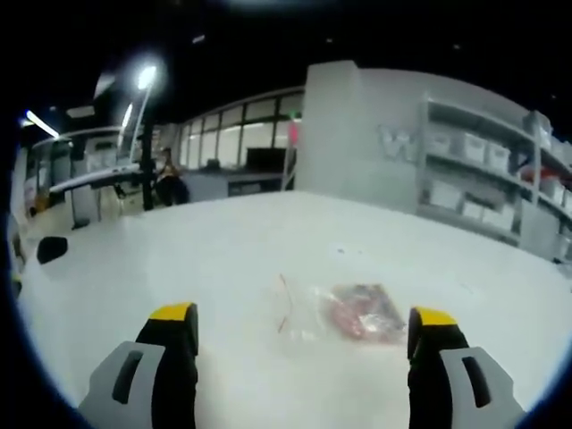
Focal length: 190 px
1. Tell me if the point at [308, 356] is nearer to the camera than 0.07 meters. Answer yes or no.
No
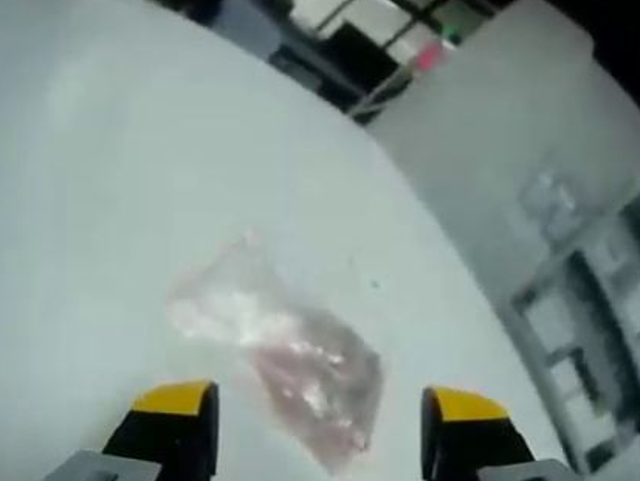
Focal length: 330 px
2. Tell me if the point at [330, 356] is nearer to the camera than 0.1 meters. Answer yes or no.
No
